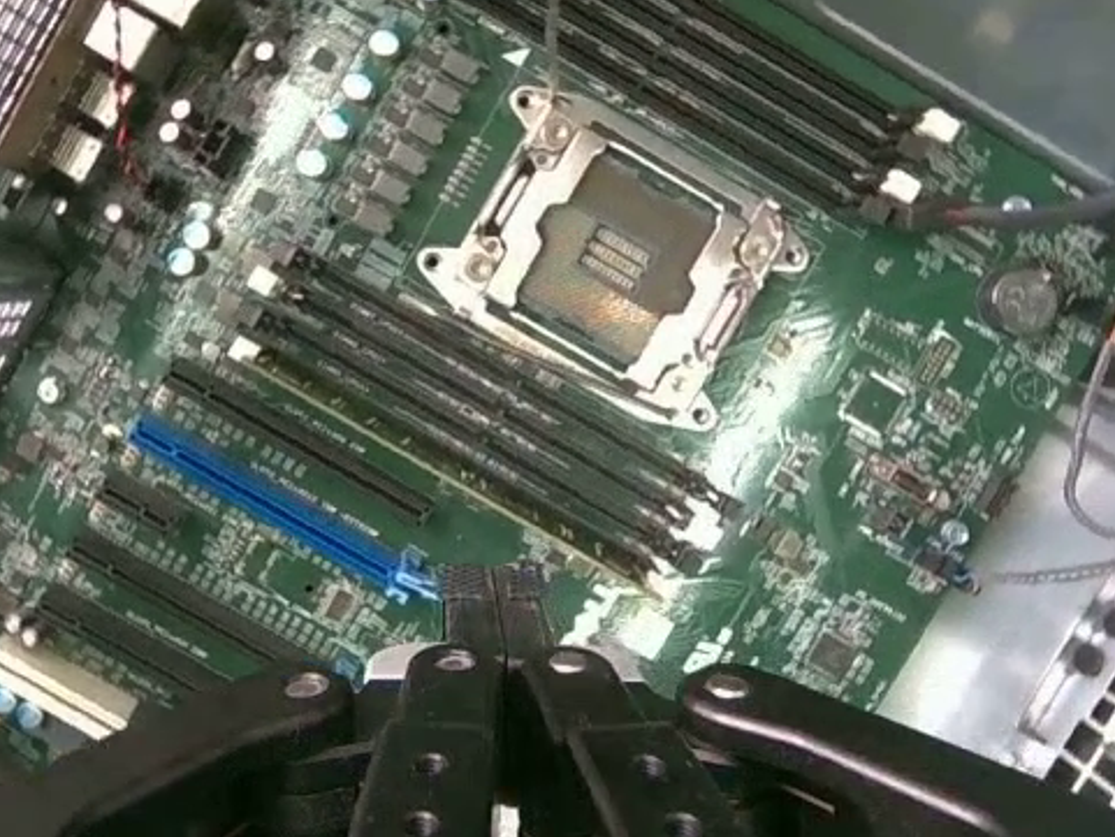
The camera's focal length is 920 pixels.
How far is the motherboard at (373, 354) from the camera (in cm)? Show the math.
Real size: about 29.6 cm
Edge pixels: (57, 200), (923, 623)
Size in the image = sqrt((923 - 57)^2 + (623 - 200)^2) = 964 px
Distance = focal length * real size / size in the image = 920 * 29.6 / 964 = 28.2 cm
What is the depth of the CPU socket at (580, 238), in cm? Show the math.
Real size: about 8.5 cm
Edge pixels: (494, 189), (737, 328)
Size in the image = sqrt((737 - 494)^2 + (328 - 189)^2) = 280 px
Distance = focal length * real size / size in the image = 920 * 8.5 / 280 = 27.9 cm
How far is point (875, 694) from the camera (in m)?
0.284
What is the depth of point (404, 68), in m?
0.278
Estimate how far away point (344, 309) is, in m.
0.278
